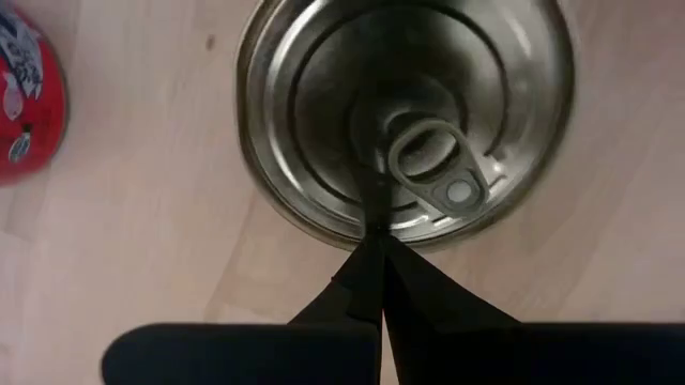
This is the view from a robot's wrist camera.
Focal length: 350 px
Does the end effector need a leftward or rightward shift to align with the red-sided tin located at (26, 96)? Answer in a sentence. To bring the tool in line with the red-sided tin located at (26, 96), nudge it left.
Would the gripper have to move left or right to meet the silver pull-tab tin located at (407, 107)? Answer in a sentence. For alignment with the silver pull-tab tin located at (407, 107), the direction of travel is right.
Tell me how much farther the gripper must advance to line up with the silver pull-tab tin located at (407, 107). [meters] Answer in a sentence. Only counting the approach direction, the silver pull-tab tin located at (407, 107) is forward of the fingertip plane by 0.04 meters.
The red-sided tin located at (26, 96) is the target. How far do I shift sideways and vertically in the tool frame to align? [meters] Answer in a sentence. To line the gripper up with the red-sided tin located at (26, 96) in its own frame, it should move 0.13 meters left and 0.05 meters up.
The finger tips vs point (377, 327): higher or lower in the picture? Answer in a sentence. The finger tips are higher in the picture.
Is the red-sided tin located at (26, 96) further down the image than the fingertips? No.
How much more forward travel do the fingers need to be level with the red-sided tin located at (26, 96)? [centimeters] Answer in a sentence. Along where the gripper points, the separation between its tips and the red-sided tin located at (26, 96) is 4 centimeters.
